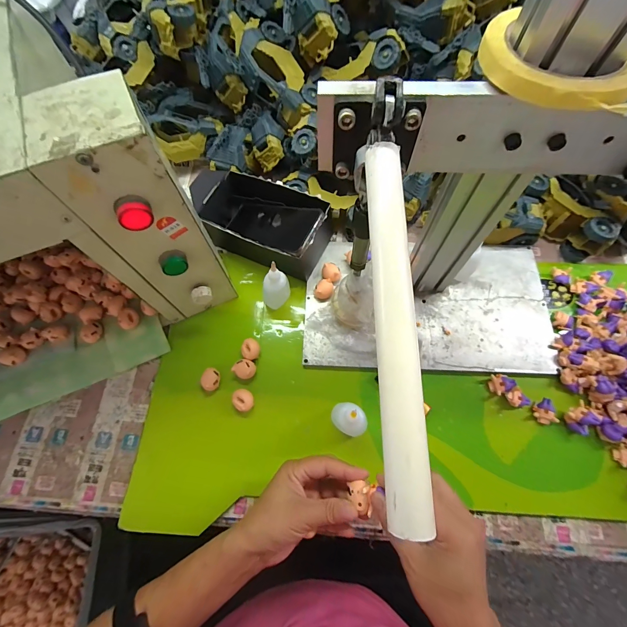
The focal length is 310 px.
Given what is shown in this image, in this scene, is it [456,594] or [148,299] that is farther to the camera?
[148,299]

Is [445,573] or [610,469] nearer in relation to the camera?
[445,573]

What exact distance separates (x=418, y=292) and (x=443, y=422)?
186 millimetres

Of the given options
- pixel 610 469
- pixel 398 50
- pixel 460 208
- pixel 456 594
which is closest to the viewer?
pixel 456 594

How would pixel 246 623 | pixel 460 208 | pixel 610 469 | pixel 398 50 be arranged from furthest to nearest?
pixel 398 50, pixel 610 469, pixel 246 623, pixel 460 208

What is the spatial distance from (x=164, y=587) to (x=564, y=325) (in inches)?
22.70

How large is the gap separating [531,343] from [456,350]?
0.107 meters

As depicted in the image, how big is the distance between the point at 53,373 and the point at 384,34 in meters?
0.677

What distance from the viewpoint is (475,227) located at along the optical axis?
1.086 feet

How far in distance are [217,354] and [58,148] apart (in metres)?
0.295

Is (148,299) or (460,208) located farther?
(148,299)

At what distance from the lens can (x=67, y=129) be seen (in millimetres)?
228

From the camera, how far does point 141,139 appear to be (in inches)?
8.99

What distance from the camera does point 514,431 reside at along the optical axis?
15.95 inches

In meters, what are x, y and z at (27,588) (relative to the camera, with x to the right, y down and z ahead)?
(-0.638, 0.614, 0.696)

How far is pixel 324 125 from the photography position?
0.702 ft

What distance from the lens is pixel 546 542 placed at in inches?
14.36

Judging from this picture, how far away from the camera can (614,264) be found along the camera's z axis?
489mm

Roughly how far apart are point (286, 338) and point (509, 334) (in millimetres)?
318

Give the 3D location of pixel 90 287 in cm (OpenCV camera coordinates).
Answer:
(-33.5, -3.8, 46.8)

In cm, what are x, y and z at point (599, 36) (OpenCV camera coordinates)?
(15.8, -15.3, 17.3)

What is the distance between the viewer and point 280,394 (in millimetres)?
430

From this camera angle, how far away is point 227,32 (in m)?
0.515
